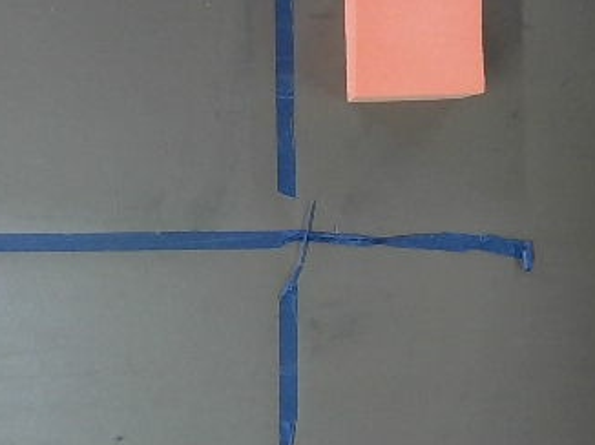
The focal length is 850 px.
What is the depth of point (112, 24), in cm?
44.7
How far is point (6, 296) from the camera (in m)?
0.459
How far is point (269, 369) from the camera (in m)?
0.469
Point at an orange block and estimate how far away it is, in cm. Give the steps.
Location: (411, 15)
Edges: (347, 35), (480, 31)
Apparent size = √((480 - 347)² + (35 - 31)²) = 133 px
Physical size ≈ 6.3 cm
Depth = focal length × physical size / apparent size = 850 × 6.3 / 133 = 40.3 cm
